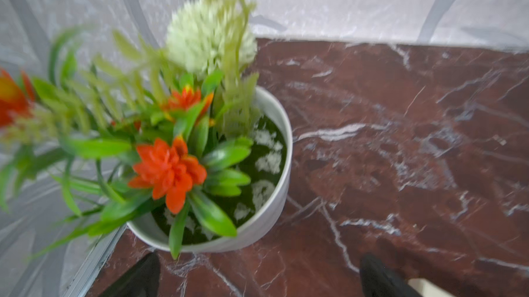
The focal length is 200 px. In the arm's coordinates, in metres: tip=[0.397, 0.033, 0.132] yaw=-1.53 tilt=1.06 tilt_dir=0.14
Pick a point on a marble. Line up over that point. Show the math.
Marble: pixel (419, 125)
Spot straight below the gripper: (283, 277)
Gap right in the image ≈ 0.180 m
Gap up in the image ≈ 0.152 m
Image right, in the arm's axes = (cos(yaw), sin(yaw)) = (cos(-1.53), sin(-1.53)) = (0.041, -0.999)
Image up, in the arm's axes = (-sin(yaw), cos(yaw)) = (0.999, 0.041)
Move = gap right × image right + gap up × image up = 0.180 × (0.041, -0.999) + 0.152 × (0.999, 0.041) = (0.159, -0.174) m
Goal = tip + move = (0.397, 0.033) + (0.159, -0.174) = (0.556, -0.141) m
Distance to move = √(0.159² + (-0.174)²) = 0.236 m
Lined up already (within 0.02 m)? 0.236 ≥ 0.02, so no
